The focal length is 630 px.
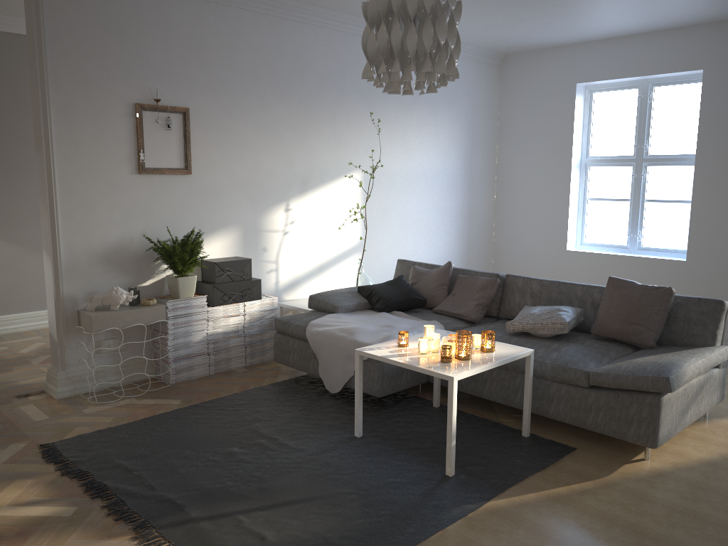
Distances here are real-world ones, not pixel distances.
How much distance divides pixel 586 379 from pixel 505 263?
158 inches

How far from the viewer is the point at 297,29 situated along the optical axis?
5.08 metres

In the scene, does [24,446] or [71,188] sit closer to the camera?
[24,446]

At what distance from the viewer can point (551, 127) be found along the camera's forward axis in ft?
22.0

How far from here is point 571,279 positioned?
6.71m

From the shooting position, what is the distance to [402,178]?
616 cm

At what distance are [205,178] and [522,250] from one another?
386cm

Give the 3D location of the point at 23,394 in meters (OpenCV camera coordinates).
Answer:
(-2.25, 0.74, 4.16)

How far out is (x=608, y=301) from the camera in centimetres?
392

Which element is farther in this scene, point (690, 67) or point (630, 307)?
point (690, 67)

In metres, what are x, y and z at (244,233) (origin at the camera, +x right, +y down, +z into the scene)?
(-0.94, -0.39, 4.97)

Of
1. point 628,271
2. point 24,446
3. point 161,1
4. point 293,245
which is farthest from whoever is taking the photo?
point 628,271

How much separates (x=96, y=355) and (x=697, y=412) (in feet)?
12.3

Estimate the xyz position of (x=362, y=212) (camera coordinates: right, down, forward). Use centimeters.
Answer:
(-1, -65, 584)

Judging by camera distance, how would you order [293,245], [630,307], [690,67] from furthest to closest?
1. [690,67]
2. [293,245]
3. [630,307]

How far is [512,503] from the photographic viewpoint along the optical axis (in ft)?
9.19

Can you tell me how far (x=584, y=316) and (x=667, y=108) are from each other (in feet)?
10.1

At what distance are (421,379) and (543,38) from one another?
12.8 feet

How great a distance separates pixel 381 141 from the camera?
19.3ft

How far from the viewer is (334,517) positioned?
2.67 metres

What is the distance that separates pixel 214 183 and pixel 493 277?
2.20 metres

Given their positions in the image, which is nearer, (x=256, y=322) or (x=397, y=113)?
(x=256, y=322)

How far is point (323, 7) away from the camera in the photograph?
5088 mm
